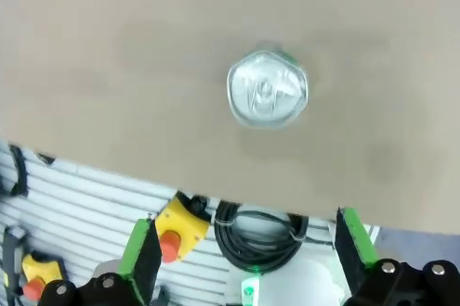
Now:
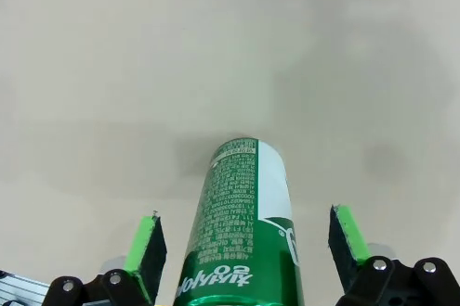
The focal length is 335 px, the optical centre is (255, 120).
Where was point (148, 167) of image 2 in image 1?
[206, 58]
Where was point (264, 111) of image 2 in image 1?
[290, 30]
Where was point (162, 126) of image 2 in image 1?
[223, 30]
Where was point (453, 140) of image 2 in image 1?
[415, 76]
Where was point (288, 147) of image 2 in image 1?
[302, 57]
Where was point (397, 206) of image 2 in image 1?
[374, 120]
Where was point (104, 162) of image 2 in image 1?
[176, 51]
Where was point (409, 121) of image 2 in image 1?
[383, 54]
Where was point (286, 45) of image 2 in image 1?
out of view
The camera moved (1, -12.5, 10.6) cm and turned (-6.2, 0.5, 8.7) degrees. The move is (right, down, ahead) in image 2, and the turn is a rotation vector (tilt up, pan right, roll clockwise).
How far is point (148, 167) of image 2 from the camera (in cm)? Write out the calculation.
Match in image 1: (206, 58)
Lens distortion: too large to triangulate
Depth ≈ 22.6 cm
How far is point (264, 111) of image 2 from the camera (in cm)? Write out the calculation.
Match in image 1: (290, 30)
Lens distortion: small
Corrected for the turn = (290, 30) rotated by (6.2, -0.5, -8.7) degrees = (271, -14)
Disparity in y = -14 − 111 = -125 px
Pixels from centre = -14 − 120 = -134 px
Depth = (focal length × move down − pixels from centre × move ahead) ÷ disparity = (335 × (-12.5) − (-134) × 10.6) ÷ (-125) = (-4187.5 − (-1420.4)) ÷ (-125) = -2767.1 ÷ (-125) = 22.1 cm
